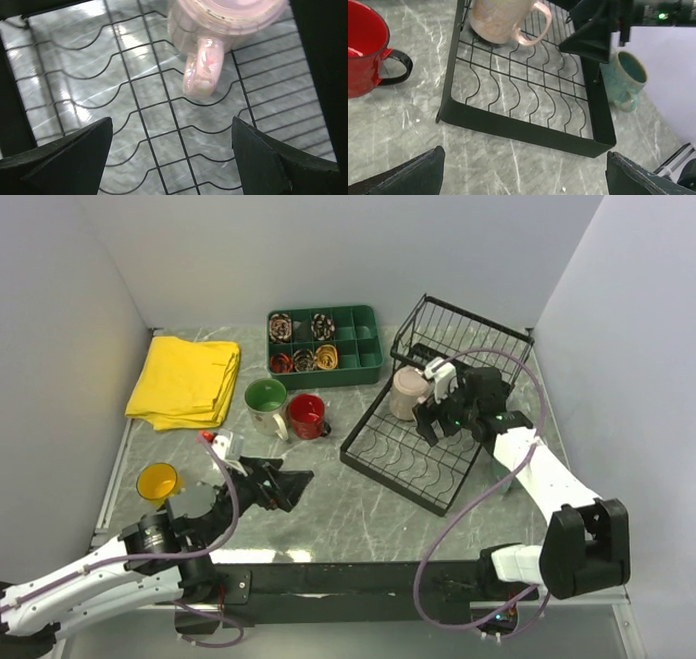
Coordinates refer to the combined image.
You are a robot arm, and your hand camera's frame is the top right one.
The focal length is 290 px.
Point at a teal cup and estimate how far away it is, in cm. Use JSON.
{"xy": [625, 80], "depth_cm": 58.4}
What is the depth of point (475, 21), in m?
0.487
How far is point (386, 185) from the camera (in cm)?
9.5
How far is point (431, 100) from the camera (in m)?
0.418
